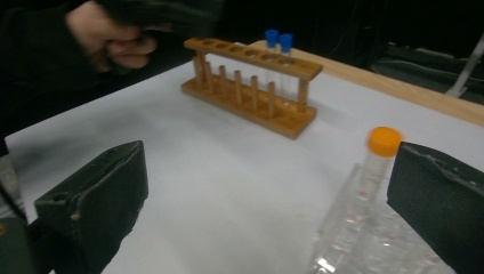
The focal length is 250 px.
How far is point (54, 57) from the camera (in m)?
0.26
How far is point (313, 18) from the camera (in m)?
1.42
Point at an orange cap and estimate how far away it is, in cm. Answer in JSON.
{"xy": [385, 138], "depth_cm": 16.5}
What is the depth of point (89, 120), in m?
0.42
